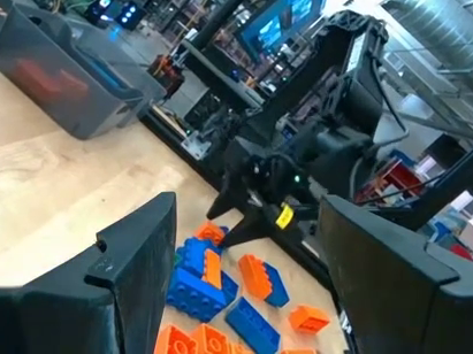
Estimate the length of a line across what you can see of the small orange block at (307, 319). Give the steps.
Actual size ≈ 5.4 cm
Endpoints: (290, 314), (326, 325)
Apparent size = √((326 − 290)² + (325 − 314)²) = 38 px
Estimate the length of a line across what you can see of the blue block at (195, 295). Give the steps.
Actual size ≈ 3.5 cm
Endpoints: (186, 313), (203, 281)
Apparent size = √((203 − 186)² + (313 − 281)²) = 36 px
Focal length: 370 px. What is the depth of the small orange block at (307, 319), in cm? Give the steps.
Distance from the camera = focal length × actual size / apparent size = 370 × 5.4 / 38 = 52.6 cm
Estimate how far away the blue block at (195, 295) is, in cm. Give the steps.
Distance from the camera = focal length × actual size / apparent size = 370 × 3.5 / 36 = 36.0 cm
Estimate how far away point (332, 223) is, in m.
0.093
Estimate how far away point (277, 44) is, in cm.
160.5
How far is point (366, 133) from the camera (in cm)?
47.8
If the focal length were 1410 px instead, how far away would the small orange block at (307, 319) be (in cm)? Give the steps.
Distance from the camera = focal length × actual size / apparent size = 1410 × 5.4 / 38 = 200.4 cm
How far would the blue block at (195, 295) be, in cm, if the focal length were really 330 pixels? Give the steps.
Distance from the camera = focal length × actual size / apparent size = 330 × 3.5 / 36 = 32.1 cm
